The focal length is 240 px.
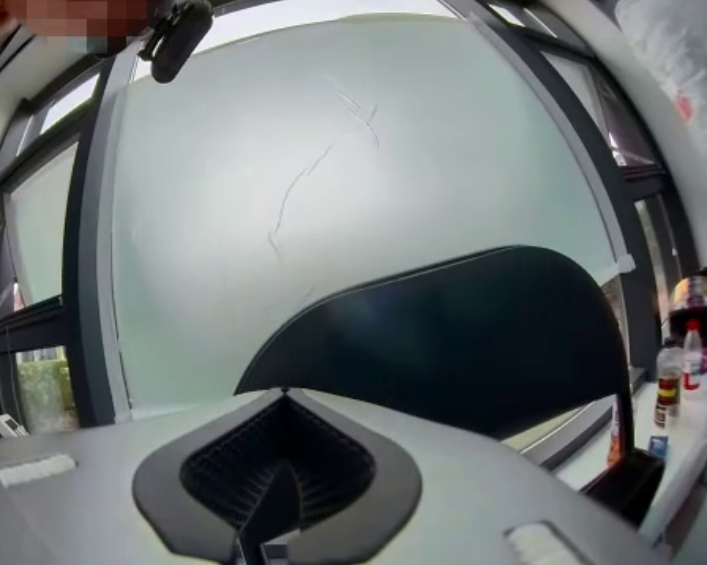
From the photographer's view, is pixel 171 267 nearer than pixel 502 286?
No

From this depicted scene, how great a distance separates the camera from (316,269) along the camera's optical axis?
0.508m

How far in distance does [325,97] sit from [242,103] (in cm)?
24.6

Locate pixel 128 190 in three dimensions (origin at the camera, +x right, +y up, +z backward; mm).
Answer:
(-630, 271, -459)

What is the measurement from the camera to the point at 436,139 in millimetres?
594

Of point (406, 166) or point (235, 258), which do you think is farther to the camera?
point (406, 166)

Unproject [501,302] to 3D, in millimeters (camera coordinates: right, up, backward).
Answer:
(136, -18, -213)

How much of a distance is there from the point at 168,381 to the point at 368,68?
1.055 meters

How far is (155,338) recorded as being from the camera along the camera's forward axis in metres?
0.436

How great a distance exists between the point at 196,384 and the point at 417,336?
50.6cm

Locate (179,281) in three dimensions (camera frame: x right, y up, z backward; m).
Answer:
(-0.404, -0.001, -0.460)

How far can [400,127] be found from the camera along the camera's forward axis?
0.584 m

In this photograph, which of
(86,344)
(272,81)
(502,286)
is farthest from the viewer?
(272,81)

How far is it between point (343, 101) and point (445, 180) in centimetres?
35.2

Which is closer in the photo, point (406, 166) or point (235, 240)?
point (235, 240)

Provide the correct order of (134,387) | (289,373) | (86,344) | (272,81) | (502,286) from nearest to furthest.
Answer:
(289,373) → (502,286) → (86,344) → (134,387) → (272,81)

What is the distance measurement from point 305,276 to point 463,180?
47.1 centimetres

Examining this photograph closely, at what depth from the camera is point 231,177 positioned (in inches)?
19.90

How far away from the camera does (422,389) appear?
0.191m

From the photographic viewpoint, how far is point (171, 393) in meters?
0.427

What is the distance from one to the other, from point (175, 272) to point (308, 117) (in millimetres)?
535

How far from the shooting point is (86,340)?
310 mm

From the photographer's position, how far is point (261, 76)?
0.555 metres
